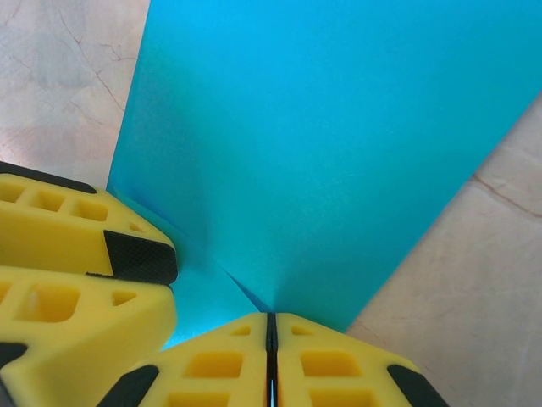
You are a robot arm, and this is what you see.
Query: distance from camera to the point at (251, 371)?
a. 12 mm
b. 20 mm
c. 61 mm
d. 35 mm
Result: c
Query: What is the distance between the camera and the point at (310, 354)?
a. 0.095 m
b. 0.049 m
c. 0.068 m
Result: c
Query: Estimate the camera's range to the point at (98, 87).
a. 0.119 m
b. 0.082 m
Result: a
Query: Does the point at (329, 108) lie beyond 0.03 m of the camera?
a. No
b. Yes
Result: b
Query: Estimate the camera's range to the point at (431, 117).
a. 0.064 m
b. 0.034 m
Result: a
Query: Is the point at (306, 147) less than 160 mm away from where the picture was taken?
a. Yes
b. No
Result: a
